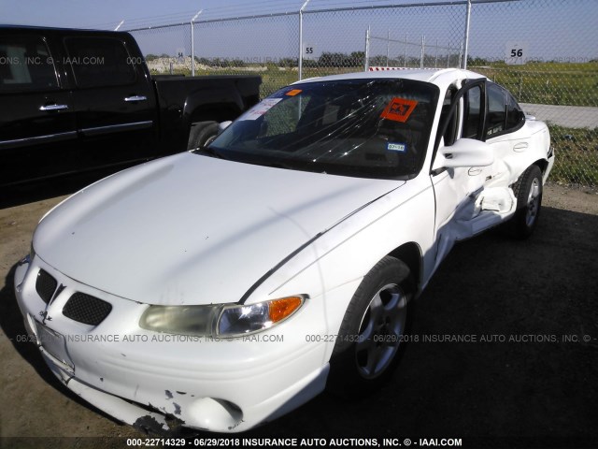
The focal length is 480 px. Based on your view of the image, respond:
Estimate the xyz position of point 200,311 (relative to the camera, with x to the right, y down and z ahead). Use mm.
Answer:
(-373, 327, 1813)

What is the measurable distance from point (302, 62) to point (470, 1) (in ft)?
9.69

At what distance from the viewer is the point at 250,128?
3.42m

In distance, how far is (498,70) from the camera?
31.8 feet

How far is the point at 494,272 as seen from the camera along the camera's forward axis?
3.90m

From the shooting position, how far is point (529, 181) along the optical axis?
14.0 ft

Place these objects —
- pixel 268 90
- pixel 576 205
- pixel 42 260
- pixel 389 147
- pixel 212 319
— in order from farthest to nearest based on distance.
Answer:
pixel 268 90, pixel 576 205, pixel 389 147, pixel 42 260, pixel 212 319

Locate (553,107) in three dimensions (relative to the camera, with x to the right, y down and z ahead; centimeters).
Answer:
(659, -304, 1241)

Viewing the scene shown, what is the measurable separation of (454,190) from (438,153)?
0.34m

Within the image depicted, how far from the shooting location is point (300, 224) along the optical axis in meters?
2.12

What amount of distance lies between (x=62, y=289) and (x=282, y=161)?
1.41m

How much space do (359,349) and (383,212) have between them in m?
0.66

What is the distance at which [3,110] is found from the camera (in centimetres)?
443

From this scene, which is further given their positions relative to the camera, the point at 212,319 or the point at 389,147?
the point at 389,147

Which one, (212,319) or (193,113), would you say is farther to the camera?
(193,113)

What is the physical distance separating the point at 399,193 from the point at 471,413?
1.15 meters

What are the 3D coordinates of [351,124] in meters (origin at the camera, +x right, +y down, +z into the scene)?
(0.34, -0.64, 3.09)

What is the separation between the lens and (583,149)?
315 inches

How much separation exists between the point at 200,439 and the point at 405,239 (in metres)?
1.37

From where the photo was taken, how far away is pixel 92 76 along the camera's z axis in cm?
513

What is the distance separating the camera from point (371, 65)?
953 cm

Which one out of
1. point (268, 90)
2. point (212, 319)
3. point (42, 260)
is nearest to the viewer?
point (212, 319)

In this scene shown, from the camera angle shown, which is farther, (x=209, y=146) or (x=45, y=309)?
(x=209, y=146)
